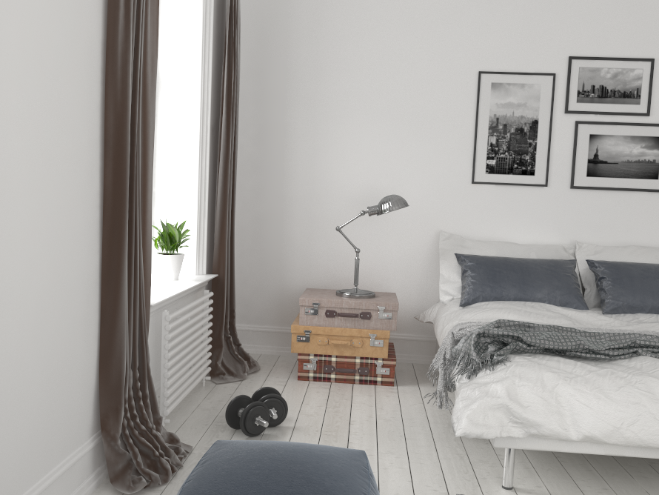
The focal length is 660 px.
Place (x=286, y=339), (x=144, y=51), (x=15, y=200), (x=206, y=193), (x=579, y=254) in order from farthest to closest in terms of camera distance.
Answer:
1. (x=286, y=339)
2. (x=579, y=254)
3. (x=206, y=193)
4. (x=144, y=51)
5. (x=15, y=200)

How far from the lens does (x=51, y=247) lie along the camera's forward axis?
2177mm

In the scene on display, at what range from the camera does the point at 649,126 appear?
188 inches

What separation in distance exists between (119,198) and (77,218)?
24 cm

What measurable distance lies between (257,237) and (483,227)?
1.70 metres

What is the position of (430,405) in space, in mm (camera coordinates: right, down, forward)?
(602, 943, 3909)

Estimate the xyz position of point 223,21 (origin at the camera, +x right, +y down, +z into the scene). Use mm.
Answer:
(-724, -1534, 4487)

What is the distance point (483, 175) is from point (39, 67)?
11.4 ft

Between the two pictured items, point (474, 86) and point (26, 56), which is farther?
point (474, 86)

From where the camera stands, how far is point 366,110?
489cm

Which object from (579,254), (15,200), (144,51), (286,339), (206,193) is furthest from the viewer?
(286,339)

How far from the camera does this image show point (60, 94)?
7.21ft

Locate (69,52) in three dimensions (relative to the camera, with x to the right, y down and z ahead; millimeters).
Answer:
(-892, -669, 2249)

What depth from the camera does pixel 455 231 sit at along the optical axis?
4902 millimetres

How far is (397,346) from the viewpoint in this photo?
4.97m

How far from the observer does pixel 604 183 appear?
15.8 feet

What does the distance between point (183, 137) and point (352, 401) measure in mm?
1946

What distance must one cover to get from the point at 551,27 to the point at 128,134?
3.43 metres

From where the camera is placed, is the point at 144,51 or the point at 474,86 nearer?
the point at 144,51

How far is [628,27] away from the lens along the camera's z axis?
4.74m

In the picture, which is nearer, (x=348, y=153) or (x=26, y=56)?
(x=26, y=56)

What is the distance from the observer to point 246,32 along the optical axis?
4.90 meters

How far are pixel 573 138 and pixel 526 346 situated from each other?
7.71 ft
